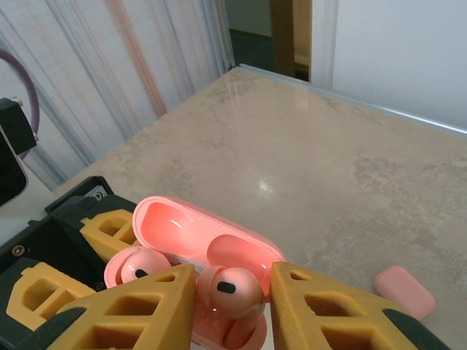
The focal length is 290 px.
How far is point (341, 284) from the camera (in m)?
0.076
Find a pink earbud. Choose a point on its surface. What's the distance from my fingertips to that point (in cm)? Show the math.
Where the fingertips would meet: at (233, 276), depth ≈ 9.4 cm
Pink earbud: at (230, 291), depth ≈ 8.5 cm
Forward = object depth − fingertip depth = 8.5 − 9.4 = -0.9 cm
Right of the fingertips ≈ -0.1 cm
Down from the fingertips ≈ 0.1 cm
Distance = √(forward² + right² + down²) = √((-0.9)² + (-0.1)² + 0.1²) = 0.9 cm
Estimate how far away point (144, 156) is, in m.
0.621
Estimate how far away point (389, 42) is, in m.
0.583
